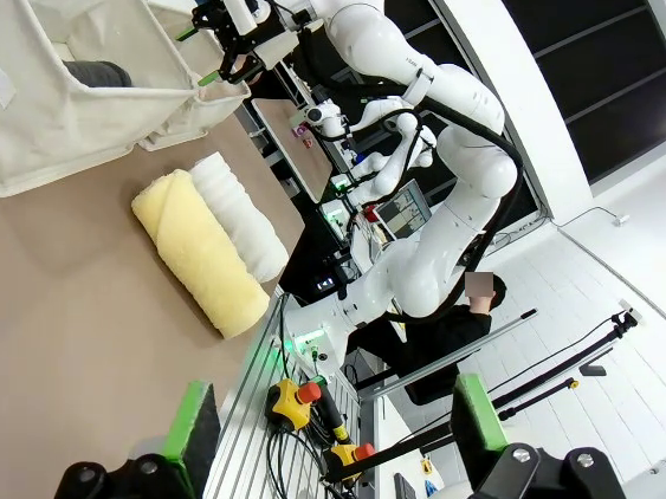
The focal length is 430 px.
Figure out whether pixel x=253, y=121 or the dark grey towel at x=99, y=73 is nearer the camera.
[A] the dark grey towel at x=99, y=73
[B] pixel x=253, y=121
[A] the dark grey towel at x=99, y=73
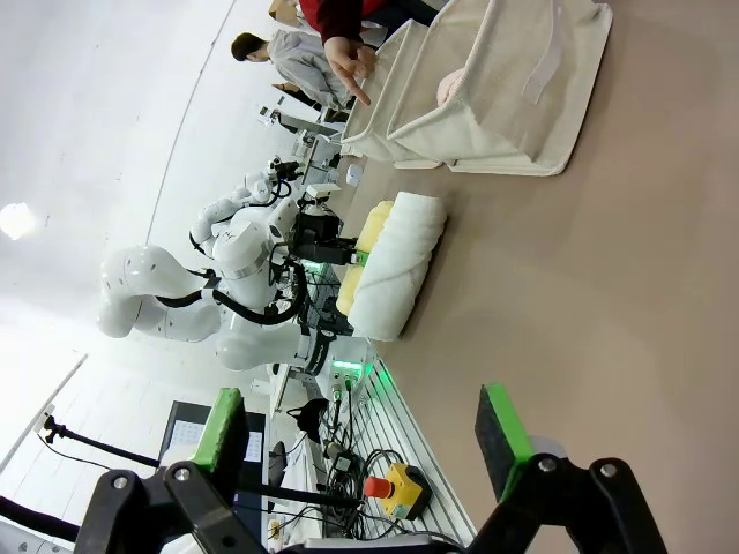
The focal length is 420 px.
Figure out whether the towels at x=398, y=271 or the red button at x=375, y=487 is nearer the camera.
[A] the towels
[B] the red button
[A] the towels
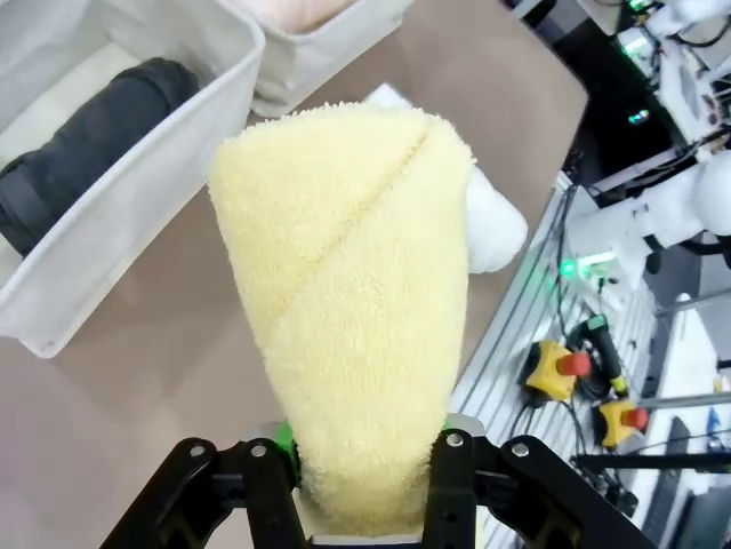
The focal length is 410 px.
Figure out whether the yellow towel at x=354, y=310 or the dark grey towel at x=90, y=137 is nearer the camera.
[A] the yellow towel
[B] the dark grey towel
[A] the yellow towel
